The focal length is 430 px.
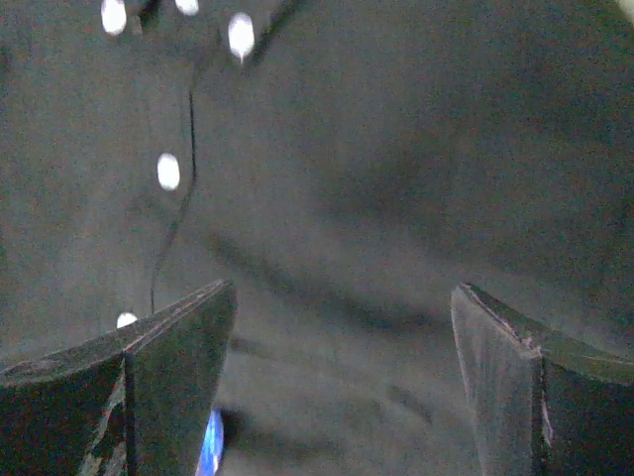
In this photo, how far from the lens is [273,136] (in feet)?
0.64

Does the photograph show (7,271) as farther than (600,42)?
Yes

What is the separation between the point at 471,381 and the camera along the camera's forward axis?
117mm

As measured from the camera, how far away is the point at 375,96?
171 mm

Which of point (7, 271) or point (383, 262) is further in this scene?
point (7, 271)

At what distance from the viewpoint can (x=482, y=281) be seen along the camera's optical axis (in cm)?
16.7

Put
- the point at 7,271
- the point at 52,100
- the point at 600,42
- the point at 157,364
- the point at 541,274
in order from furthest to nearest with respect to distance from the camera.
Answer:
1. the point at 7,271
2. the point at 52,100
3. the point at 541,274
4. the point at 600,42
5. the point at 157,364

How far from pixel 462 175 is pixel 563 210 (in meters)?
0.04

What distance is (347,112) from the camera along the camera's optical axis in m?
0.18

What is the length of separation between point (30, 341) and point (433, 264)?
0.28 meters

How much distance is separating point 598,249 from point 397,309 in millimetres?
82

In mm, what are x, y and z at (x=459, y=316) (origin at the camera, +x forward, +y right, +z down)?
(129, 44, 24)

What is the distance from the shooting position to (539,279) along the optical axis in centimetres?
15.8

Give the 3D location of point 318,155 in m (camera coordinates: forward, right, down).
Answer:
(0.188, 0.001, -0.036)

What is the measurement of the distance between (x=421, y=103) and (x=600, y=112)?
0.06 meters

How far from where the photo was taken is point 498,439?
9.3 cm

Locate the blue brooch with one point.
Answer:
[213,443]

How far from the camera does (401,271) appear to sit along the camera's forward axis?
183 millimetres
